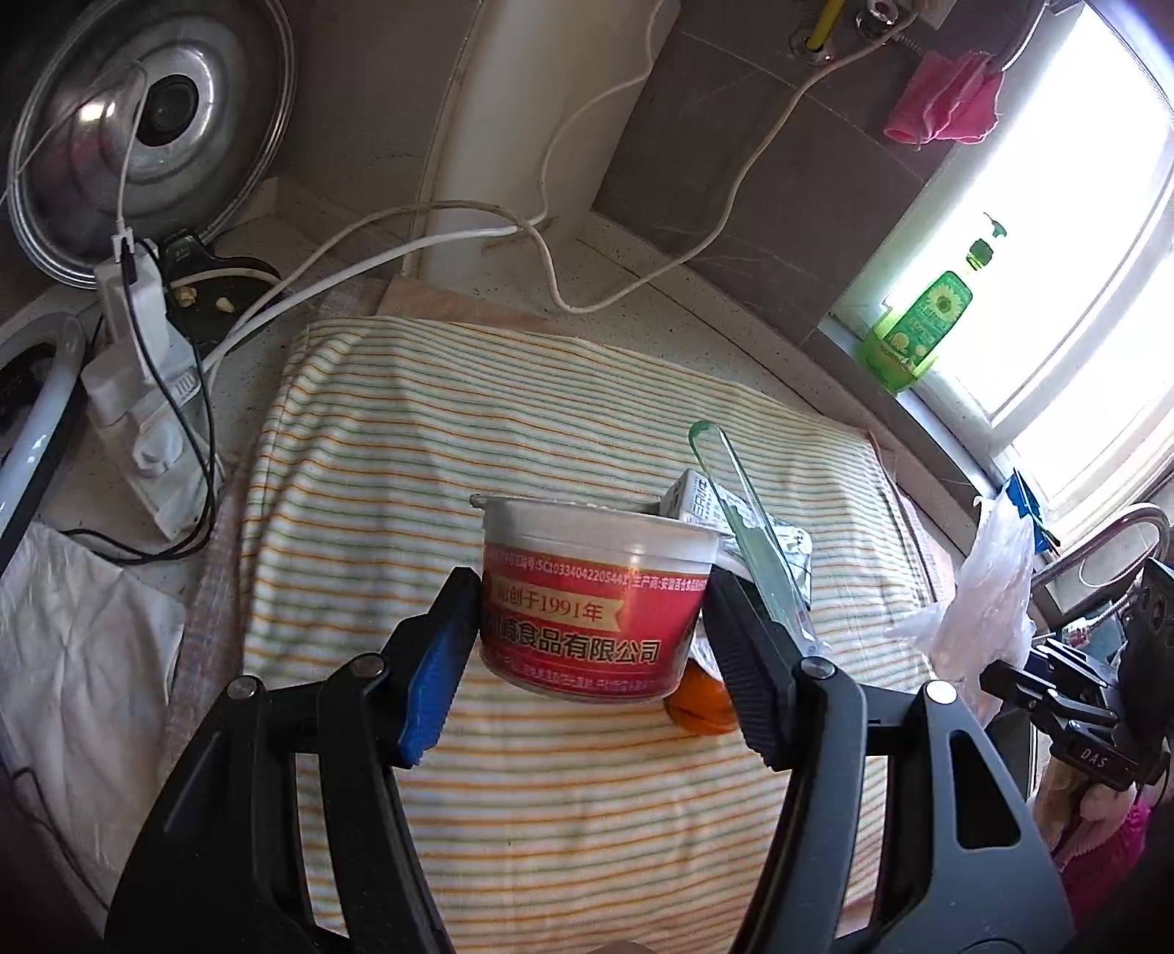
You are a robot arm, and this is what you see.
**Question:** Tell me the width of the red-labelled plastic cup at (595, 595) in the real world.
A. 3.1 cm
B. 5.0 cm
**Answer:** B. 5.0 cm

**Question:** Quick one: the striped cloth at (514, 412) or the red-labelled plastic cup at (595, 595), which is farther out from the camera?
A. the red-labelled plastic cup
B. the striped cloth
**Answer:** B. the striped cloth

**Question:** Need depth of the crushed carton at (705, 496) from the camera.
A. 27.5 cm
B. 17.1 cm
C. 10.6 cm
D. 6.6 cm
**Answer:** A. 27.5 cm

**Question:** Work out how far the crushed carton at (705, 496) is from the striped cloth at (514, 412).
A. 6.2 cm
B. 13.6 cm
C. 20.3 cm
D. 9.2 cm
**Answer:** B. 13.6 cm

